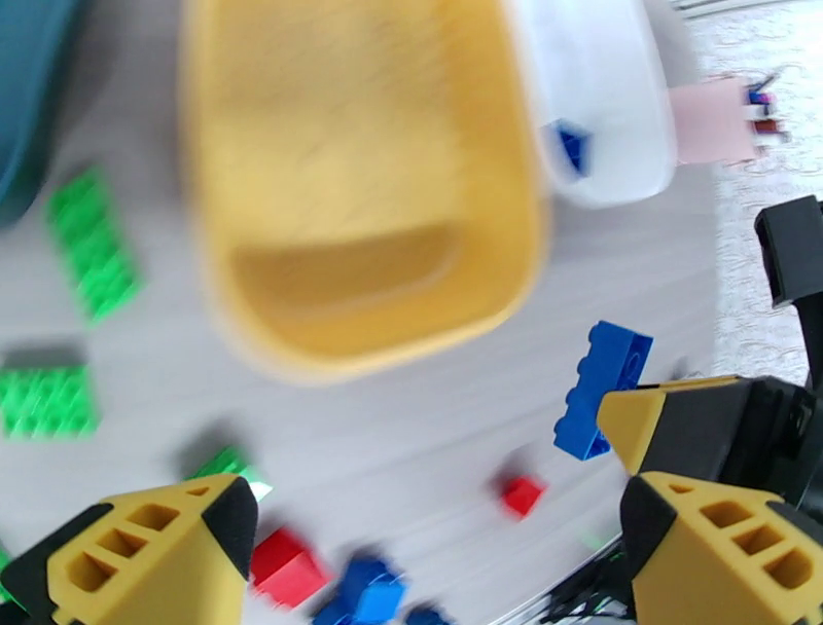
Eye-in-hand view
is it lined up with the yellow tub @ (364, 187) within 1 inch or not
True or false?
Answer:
false
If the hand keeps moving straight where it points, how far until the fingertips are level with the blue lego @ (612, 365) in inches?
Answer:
3.5
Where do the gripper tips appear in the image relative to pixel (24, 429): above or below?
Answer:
below
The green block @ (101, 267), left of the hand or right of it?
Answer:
left
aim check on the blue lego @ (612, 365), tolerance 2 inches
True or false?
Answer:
false
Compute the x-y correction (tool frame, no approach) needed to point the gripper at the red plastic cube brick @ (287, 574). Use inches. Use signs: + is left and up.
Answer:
[3.1, -5.4]
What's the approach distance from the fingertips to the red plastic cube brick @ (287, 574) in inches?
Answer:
1.8
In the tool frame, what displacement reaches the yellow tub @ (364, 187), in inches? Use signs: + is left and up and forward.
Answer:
[1.3, 1.4, 6.8]
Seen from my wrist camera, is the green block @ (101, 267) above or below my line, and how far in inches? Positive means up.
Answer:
1.2
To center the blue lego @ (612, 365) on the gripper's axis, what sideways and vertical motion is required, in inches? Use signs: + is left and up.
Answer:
[-3.3, -0.9]
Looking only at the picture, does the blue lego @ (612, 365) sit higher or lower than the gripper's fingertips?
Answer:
higher
